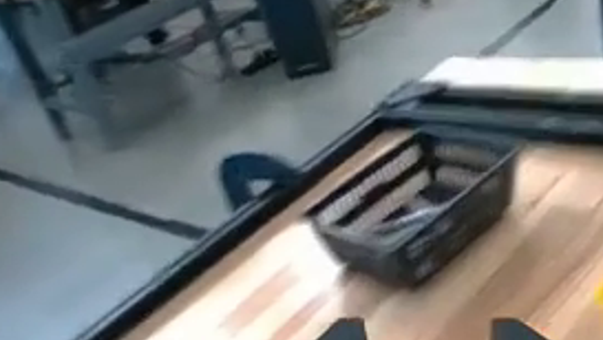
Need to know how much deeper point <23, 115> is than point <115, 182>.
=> approximately 5.6 ft
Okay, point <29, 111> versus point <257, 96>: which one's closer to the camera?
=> point <257, 96>
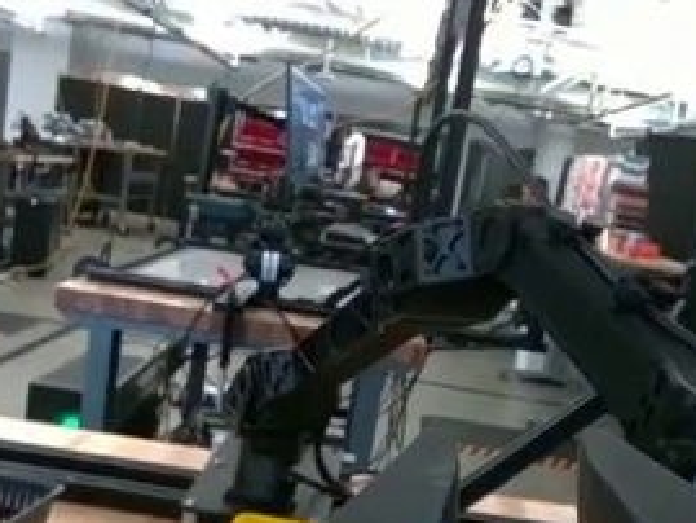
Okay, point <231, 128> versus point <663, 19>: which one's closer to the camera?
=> point <231, 128>
